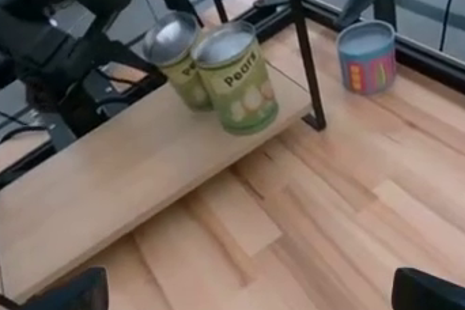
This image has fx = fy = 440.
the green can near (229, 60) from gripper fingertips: 0.349 metres.
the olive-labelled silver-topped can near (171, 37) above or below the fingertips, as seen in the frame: Above.
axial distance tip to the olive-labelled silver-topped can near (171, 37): 0.413 metres.
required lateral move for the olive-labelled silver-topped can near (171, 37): Left.
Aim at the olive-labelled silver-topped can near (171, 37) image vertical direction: Up.
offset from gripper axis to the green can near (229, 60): 0.002 metres to the right; 0.040 metres up.
